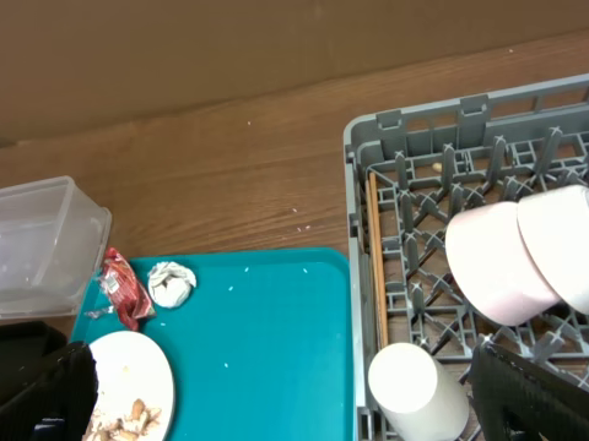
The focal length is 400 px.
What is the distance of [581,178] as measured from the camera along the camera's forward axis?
46.1cm

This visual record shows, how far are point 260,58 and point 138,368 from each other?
0.51 meters

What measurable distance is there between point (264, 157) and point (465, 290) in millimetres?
385

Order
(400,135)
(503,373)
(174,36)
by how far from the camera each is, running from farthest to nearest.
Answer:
(174,36), (400,135), (503,373)

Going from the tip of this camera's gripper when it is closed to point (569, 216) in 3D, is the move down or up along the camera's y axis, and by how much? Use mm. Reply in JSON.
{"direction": "up", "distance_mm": 38}

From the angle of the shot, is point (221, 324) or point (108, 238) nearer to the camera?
point (221, 324)

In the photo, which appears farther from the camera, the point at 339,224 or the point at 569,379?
the point at 339,224

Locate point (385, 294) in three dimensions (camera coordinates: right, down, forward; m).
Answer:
(0.102, 0.083, 0.449)

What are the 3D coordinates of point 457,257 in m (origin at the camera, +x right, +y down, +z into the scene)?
(0.148, 0.034, 0.366)

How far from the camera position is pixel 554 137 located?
0.43 metres

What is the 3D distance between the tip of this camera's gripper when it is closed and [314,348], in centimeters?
39.1

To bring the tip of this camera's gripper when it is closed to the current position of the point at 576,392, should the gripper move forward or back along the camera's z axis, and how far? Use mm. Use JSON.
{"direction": "back", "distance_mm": 26}

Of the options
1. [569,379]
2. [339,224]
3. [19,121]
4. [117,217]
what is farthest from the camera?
[19,121]

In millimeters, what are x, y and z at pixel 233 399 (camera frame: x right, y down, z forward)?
(-72, 211, 466)

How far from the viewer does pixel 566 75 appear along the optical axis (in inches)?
21.59

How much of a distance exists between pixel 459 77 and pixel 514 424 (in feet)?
2.01

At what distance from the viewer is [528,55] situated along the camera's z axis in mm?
583

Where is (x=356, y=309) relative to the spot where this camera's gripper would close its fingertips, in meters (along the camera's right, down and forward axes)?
(0.061, 0.049, 0.280)

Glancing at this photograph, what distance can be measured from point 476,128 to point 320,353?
0.33m

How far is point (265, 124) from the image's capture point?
26.76 inches

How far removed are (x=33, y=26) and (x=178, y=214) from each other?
391 mm

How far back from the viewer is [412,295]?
430 millimetres

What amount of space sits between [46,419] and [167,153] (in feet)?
2.26

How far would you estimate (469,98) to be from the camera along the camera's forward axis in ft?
1.48

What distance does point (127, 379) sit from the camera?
20.05 inches

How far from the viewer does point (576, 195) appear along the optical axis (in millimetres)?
347

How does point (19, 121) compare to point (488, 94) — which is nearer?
point (488, 94)
